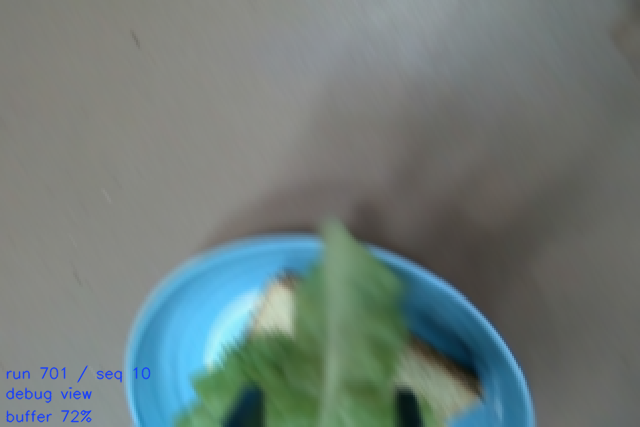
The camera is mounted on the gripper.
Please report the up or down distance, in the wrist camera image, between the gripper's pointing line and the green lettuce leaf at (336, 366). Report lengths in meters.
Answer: up 0.02
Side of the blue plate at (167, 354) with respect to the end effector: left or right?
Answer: left
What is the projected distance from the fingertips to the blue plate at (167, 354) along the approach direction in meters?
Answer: 0.05
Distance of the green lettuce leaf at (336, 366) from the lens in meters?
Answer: 0.15
